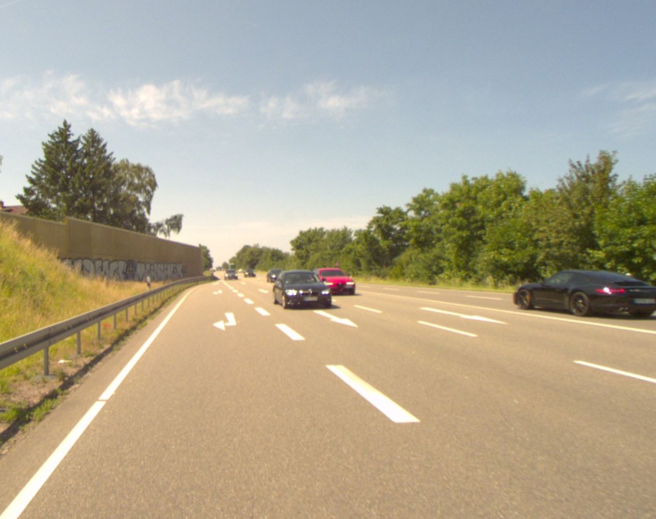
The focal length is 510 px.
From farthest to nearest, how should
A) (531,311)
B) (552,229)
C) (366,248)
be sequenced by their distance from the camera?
1. (366,248)
2. (552,229)
3. (531,311)

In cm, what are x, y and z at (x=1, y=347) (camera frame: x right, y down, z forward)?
(-736, 199, 1007)

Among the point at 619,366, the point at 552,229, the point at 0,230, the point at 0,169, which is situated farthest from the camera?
the point at 0,169

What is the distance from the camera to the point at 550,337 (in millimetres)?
12543

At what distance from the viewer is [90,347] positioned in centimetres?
1030

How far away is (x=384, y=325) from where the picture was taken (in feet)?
48.4

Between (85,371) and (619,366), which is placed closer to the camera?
(85,371)

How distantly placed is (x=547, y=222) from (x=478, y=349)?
25184mm

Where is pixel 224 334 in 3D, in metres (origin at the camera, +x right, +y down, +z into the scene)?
(-2.76, 1.91, 12.80)

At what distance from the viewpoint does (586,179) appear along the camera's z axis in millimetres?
33141

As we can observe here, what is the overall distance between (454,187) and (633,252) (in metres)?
19.0

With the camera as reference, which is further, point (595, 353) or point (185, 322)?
point (185, 322)

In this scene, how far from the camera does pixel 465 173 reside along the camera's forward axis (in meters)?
45.7

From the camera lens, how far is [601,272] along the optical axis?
3158cm

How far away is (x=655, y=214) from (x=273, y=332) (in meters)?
22.0

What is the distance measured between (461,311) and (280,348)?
9586 mm

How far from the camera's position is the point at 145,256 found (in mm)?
46733

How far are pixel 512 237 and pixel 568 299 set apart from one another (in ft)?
70.8

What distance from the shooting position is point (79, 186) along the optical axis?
161 feet

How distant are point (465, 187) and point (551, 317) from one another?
96.9 ft

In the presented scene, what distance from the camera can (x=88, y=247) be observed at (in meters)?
34.6

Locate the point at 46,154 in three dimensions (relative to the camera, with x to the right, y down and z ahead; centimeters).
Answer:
(-2976, -1119, 4853)

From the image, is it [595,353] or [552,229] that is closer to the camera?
[595,353]
